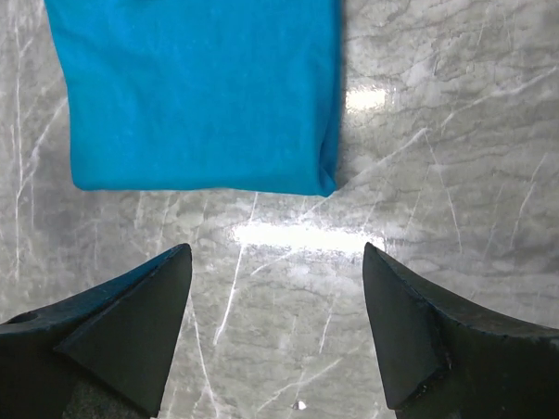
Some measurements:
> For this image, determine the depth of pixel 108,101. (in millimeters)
That's 273 mm.
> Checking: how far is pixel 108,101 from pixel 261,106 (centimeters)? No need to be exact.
That's roughly 13 cm.
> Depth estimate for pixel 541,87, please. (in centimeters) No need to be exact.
About 16 cm from the camera.
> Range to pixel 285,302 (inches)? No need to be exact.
About 10 in from the camera.
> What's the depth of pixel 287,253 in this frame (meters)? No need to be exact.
It's 0.25 m away.
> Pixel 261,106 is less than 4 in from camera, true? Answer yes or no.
no
